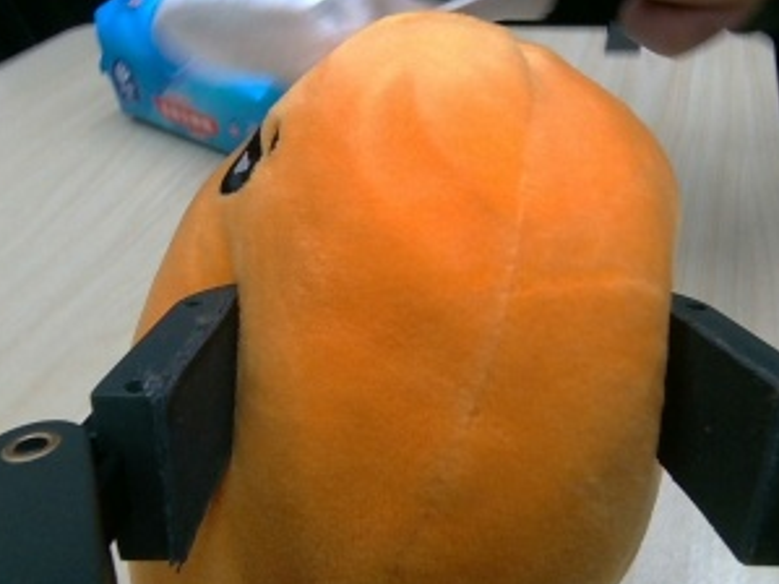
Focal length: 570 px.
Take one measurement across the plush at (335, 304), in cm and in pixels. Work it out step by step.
Real span ≈ 8.4 cm
Edges: (150, 297), (666, 319)
Span in the image = √((666 - 150)² + (319 - 297)²) = 516 px
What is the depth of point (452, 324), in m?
0.068
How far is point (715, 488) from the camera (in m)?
0.075
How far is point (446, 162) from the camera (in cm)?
7.1
